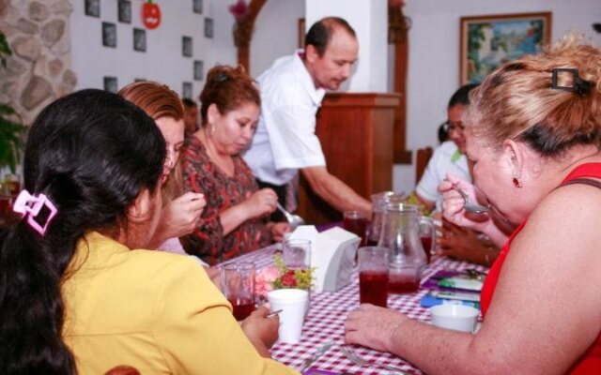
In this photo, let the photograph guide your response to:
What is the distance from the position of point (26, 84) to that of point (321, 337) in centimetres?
431

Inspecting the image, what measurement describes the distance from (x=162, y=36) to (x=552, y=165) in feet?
18.1

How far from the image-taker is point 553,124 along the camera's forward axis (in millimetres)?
1347

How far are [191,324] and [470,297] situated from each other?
1139 millimetres

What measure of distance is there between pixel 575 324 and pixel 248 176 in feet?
6.61

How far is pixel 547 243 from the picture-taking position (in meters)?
1.25

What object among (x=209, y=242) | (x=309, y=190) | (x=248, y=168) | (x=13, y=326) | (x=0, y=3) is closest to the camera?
(x=13, y=326)

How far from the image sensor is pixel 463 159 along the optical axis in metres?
3.66

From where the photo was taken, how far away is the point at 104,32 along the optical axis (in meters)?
5.76

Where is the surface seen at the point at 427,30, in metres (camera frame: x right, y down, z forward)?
(1.24, -1.53, 6.79)

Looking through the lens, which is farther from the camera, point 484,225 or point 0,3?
point 0,3

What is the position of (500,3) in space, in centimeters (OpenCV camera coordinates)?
(188, -173, 654)

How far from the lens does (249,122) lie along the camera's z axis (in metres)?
3.01

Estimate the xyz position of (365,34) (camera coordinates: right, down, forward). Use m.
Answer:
(0.39, -0.93, 4.22)

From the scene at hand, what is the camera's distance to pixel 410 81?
6867 millimetres

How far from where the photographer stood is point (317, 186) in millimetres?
3650

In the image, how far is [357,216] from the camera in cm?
267

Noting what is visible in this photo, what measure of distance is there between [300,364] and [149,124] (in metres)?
0.63

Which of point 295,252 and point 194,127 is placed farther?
point 194,127

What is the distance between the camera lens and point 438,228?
2.87 metres

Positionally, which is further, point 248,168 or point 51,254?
point 248,168

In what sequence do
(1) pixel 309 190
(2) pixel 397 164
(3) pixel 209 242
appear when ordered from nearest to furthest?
(3) pixel 209 242 → (1) pixel 309 190 → (2) pixel 397 164

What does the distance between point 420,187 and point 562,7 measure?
11.0 ft
